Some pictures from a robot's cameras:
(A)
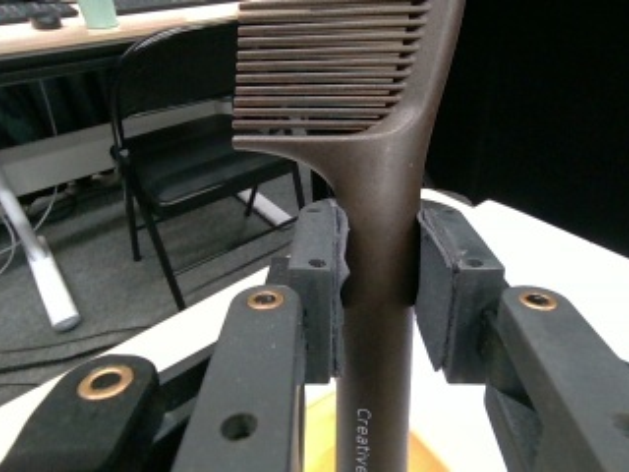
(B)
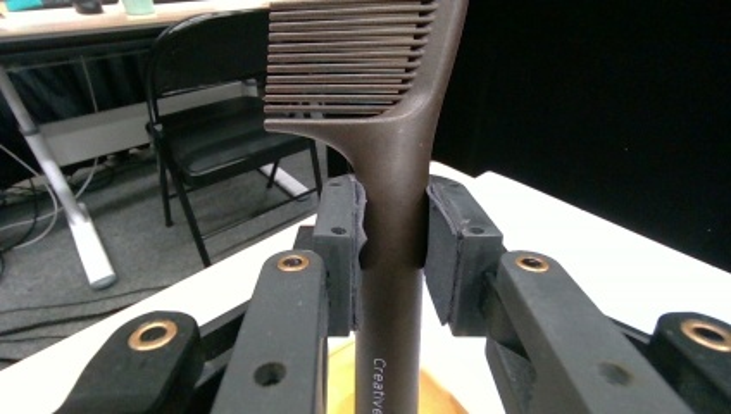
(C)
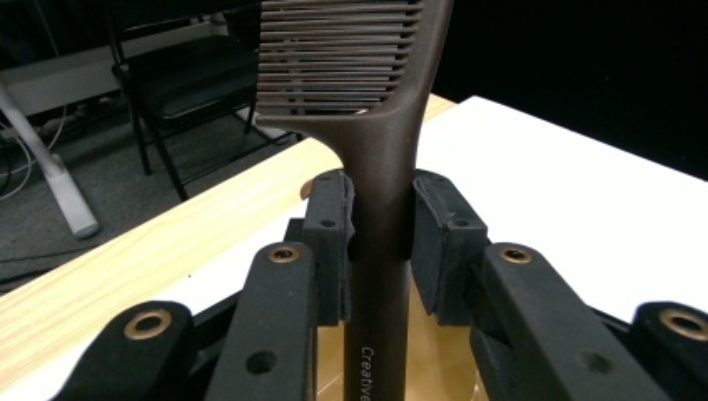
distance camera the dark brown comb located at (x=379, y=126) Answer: Estimated at 9.5cm.
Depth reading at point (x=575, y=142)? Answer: That's 39.4cm.
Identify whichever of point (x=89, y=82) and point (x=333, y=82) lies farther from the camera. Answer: Point (x=89, y=82) is further away.
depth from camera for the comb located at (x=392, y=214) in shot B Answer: Close to 9.9cm.
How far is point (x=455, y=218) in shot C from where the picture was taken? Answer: Around 8.3cm.
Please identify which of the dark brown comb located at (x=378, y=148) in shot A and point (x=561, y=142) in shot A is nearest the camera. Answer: Going with the dark brown comb located at (x=378, y=148) in shot A.
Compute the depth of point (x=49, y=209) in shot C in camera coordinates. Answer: About 121.2cm.
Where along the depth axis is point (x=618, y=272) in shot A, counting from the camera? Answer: The camera is 39.2cm from point (x=618, y=272) in shot A.
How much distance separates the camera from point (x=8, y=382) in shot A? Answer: I'd estimate 113.3cm.
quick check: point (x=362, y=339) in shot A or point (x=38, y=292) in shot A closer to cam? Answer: Point (x=362, y=339) in shot A is closest.
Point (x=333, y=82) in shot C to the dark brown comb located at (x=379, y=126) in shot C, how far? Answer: Estimated: 1.8cm.
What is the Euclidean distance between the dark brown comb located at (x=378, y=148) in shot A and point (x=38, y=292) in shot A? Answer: 157.7cm or so.
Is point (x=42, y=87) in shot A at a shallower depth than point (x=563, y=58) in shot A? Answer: No
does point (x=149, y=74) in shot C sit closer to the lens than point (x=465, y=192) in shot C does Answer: No
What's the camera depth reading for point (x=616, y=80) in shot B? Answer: Point (x=616, y=80) in shot B sits about 86.9cm away.
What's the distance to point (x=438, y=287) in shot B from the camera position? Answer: Estimated at 9.2cm.
